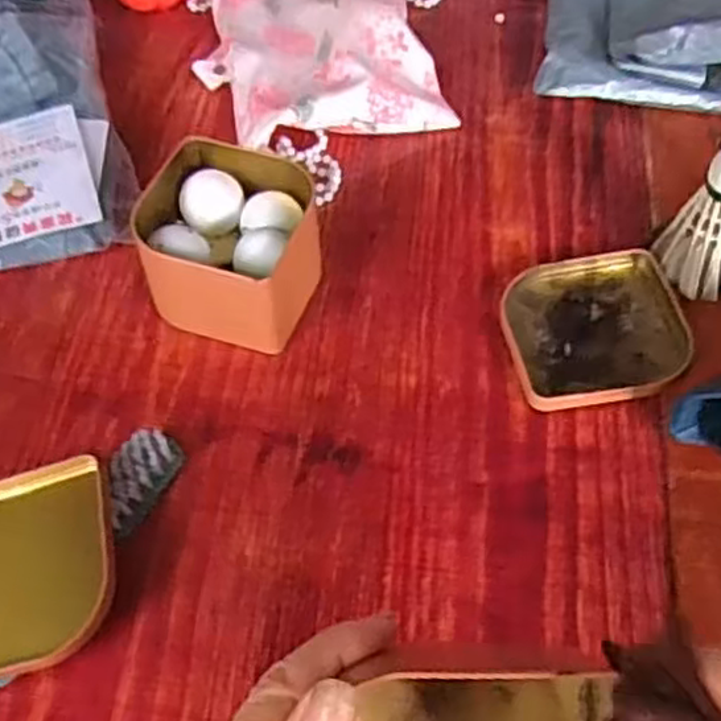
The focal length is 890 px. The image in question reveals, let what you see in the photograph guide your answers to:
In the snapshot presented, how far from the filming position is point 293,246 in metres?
0.50

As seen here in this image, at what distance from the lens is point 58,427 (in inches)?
19.44

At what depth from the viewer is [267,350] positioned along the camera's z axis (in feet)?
1.69

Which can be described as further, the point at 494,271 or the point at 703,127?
the point at 703,127

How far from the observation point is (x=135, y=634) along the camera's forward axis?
41.5 centimetres

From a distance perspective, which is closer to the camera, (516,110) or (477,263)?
(477,263)

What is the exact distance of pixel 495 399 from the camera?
1.622 feet

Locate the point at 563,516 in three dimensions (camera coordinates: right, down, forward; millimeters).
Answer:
(103, 80, 450)

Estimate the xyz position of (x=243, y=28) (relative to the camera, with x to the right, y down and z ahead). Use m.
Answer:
(-0.087, -0.246, 0.673)

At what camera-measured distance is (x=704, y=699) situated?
8.25 inches

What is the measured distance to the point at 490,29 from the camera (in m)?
0.71

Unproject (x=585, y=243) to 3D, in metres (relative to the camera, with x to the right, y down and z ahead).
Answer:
(0.144, -0.074, 0.573)

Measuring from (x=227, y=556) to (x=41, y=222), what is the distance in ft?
0.84

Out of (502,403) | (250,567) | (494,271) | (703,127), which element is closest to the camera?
(250,567)

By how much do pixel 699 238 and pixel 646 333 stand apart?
0.06 metres

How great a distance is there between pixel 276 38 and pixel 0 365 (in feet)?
1.02

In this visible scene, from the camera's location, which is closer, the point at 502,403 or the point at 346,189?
the point at 502,403

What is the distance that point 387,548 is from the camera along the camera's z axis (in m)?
0.44

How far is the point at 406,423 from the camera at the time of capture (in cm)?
48.7

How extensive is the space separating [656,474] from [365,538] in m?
0.16

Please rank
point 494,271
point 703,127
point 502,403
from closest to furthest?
point 502,403 < point 494,271 < point 703,127

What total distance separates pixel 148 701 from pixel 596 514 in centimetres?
23.7

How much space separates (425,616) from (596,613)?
81 millimetres
